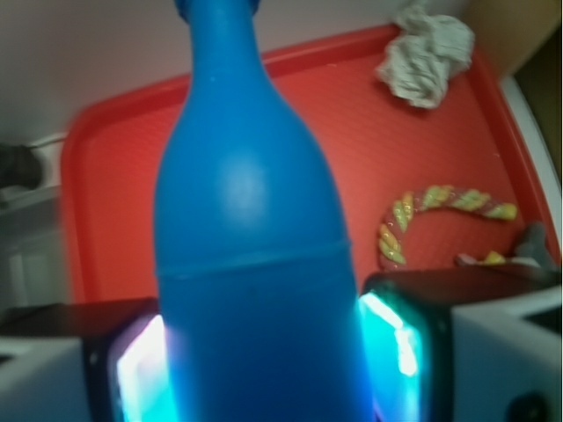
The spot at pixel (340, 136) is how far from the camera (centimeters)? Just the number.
25.2
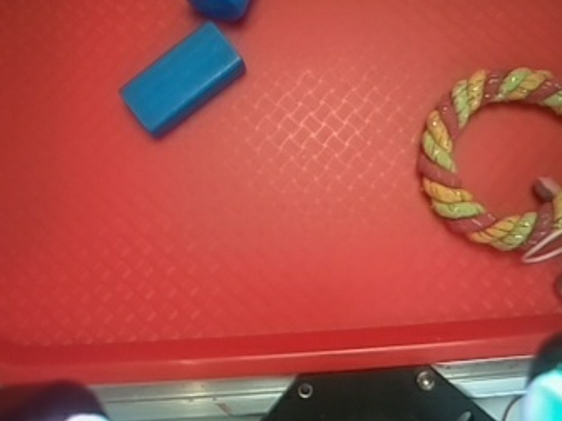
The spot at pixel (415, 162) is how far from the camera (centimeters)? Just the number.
28.7
